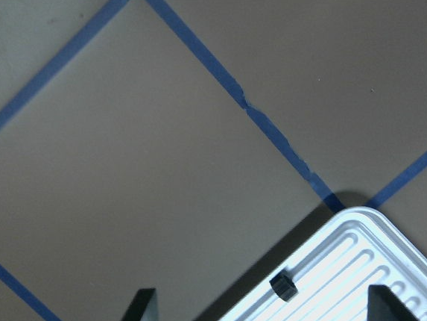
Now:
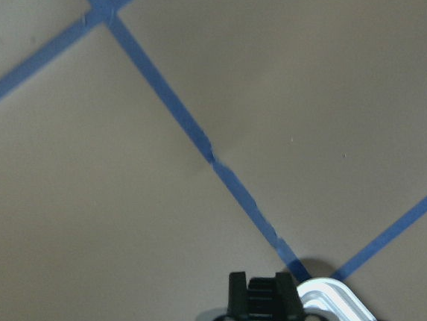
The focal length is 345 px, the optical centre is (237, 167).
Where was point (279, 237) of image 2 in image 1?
[311, 172]
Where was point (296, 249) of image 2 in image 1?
[329, 182]
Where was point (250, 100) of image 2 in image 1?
[274, 46]
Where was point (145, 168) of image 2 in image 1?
[187, 118]
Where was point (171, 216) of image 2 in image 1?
[213, 159]
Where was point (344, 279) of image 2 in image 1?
[378, 207]
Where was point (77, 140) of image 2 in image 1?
[127, 99]
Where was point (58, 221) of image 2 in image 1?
[119, 170]
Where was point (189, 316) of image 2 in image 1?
[237, 246]
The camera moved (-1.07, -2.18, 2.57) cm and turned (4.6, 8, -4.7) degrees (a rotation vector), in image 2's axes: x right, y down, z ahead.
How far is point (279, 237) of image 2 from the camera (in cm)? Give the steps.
In image 1: (311, 172)
Lens distortion: small
With the camera's turn undone = (311, 172) rotated by (-4.6, -8, 4.7) degrees = (260, 203)
Disparity in y = 203 - 237 = -34 px
Pixels from centre = 203 - 167 = 36 px
Depth = (focal length · move down - pixels from centre · move ahead) / disparity = (345 · (-2.18) - 36 · 2.57) / (-34) = (-752.1 - 92.52) / (-34) = -844.62 / (-34) = 24.8 cm
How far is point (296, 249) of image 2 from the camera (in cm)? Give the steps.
In image 1: (329, 182)
Lens distortion: small
With the camera's turn undone = (329, 182) rotated by (-4.6, -8, 4.7) degrees = (277, 215)
Disparity in y = 215 - 249 = -34 px
Pixels from centre = 215 - 167 = 48 px
Depth = (focal length · move down - pixels from centre · move ahead) / disparity = (345 · (-2.18) - 48 · 2.57) / (-34) = (-752.1 - 123.36) / (-34) = -875.46 / (-34) = 25.7 cm
